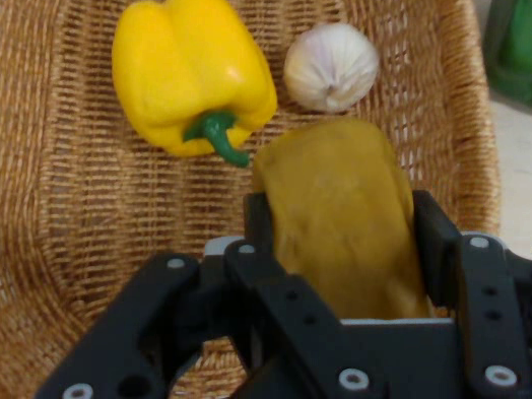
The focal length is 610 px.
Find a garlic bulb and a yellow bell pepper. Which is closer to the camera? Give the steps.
Garlic bulb: at (331, 66), depth ≈ 31.0 cm
Yellow bell pepper: at (189, 78), depth ≈ 28.0 cm
Comparison: 28.0 < 31.0
Answer: yellow bell pepper
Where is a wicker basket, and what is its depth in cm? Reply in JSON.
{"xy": [4, 217], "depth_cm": 31.6}
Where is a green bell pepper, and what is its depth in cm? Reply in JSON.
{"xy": [528, 22], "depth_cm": 31.6}
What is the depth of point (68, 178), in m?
0.332
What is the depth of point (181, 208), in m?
0.328
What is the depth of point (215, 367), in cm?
29.9
